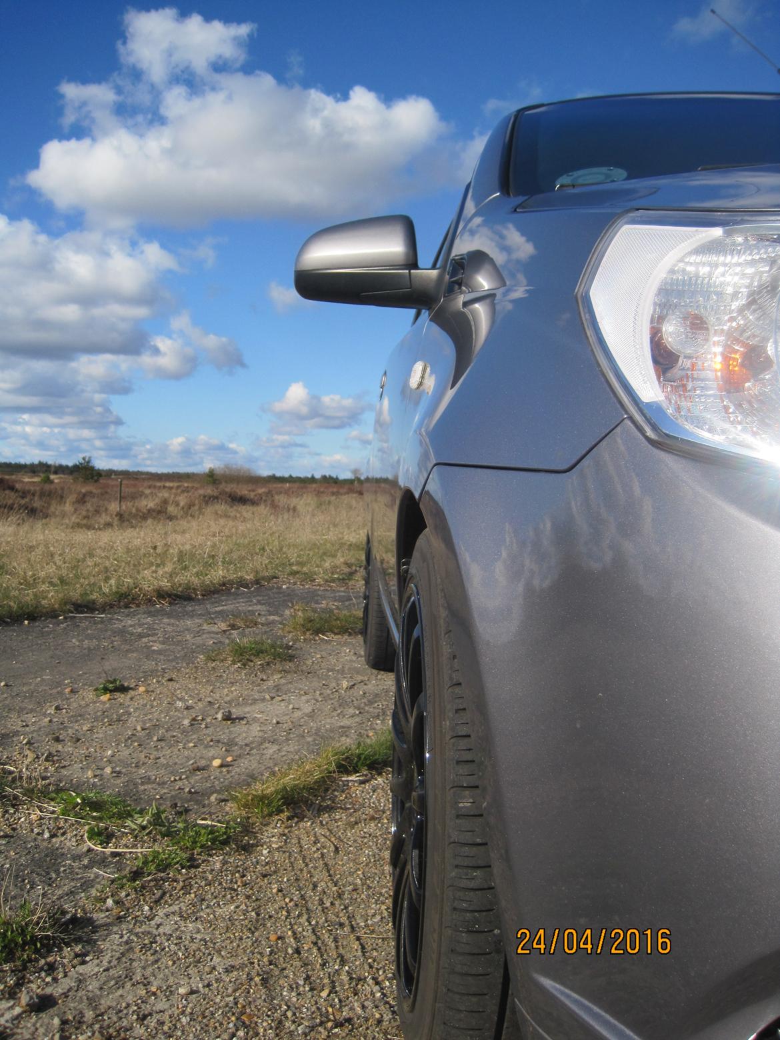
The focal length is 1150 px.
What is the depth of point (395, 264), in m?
2.338
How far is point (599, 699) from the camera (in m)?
1.392
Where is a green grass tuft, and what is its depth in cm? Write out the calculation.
Position in the image: (312, 777)
Endpoints: (237, 808), (391, 742)
Size in pixels = √((391 − 237)² + (808 − 742)²) = 168 px
Physical size ≈ 40.7 cm
Distance = focal length × physical size / size in pixels = 1150 × 40.7 / 168 = 278.6 cm
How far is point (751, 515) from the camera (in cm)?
137.1
